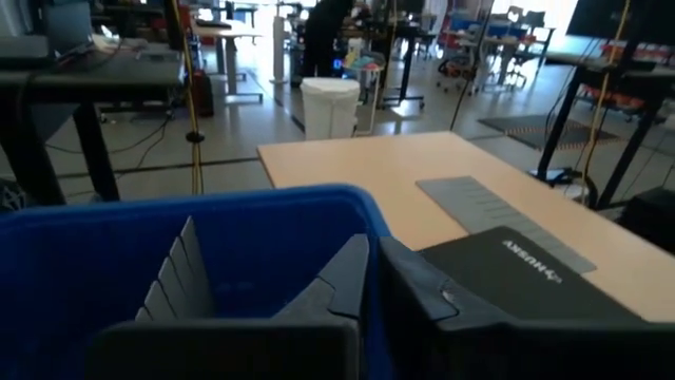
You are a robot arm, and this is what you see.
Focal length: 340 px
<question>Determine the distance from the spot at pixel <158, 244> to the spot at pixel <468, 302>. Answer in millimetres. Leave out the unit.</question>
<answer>395</answer>
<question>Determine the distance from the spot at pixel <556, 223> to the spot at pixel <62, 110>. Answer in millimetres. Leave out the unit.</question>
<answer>1315</answer>
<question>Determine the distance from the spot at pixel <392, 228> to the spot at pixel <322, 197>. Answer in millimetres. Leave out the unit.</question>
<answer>337</answer>
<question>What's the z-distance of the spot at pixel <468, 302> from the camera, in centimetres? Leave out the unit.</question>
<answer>6.5</answer>
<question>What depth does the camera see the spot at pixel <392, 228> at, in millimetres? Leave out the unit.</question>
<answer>717</answer>
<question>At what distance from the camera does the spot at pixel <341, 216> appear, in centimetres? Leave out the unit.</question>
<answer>42.3</answer>
